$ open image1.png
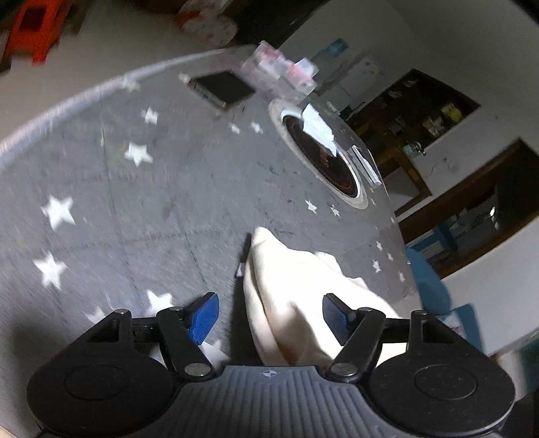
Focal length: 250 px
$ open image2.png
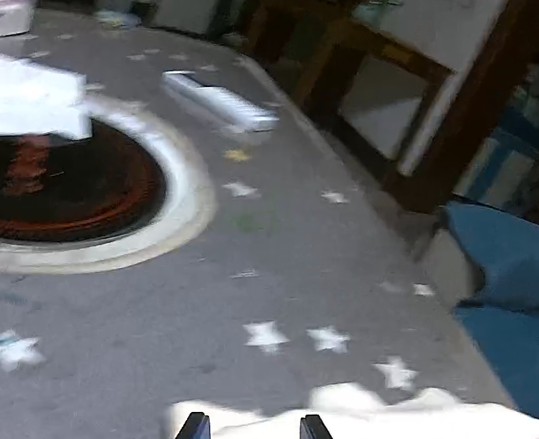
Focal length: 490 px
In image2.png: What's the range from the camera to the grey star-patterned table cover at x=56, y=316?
23.4 cm
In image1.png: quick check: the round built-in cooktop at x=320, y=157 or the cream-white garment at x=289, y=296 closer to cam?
the cream-white garment
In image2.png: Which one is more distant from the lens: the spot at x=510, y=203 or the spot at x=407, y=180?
the spot at x=510, y=203
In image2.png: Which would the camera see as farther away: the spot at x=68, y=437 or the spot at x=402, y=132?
the spot at x=402, y=132
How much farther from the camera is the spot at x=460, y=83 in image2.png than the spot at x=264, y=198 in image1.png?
201.0 cm
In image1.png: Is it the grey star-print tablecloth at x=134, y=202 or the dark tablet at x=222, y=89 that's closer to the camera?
the grey star-print tablecloth
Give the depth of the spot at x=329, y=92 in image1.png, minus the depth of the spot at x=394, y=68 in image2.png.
116.1 cm
